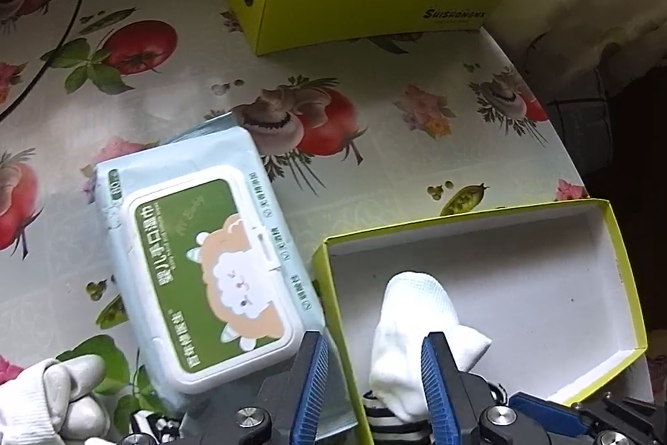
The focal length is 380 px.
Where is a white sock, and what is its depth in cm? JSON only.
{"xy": [416, 307], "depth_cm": 20.8}
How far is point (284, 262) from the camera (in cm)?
17.2
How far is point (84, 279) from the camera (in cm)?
18.6
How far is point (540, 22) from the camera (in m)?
0.370
